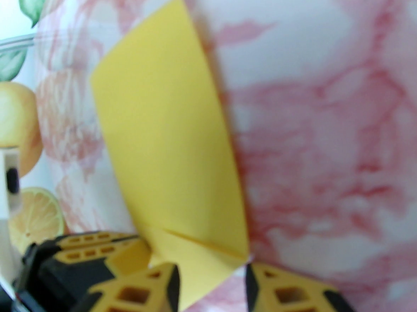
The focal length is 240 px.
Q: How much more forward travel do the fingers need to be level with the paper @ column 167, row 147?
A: approximately 3.8 centimeters
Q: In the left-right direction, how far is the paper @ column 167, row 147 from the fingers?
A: 2.3 centimeters left
